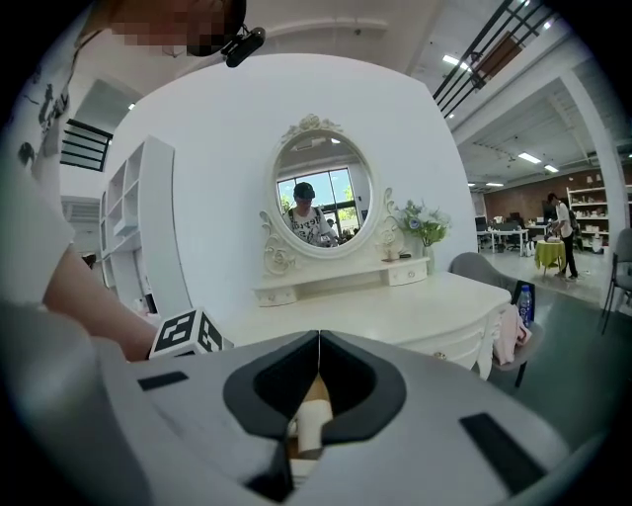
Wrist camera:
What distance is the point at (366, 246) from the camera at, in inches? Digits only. 25.5
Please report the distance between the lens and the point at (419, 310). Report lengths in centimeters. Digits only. 35.6
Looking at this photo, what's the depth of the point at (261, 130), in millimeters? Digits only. 623
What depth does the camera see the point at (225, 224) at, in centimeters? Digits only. 70.2
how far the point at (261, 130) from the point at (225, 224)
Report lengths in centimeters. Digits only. 53.7
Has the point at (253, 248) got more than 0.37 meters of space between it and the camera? yes
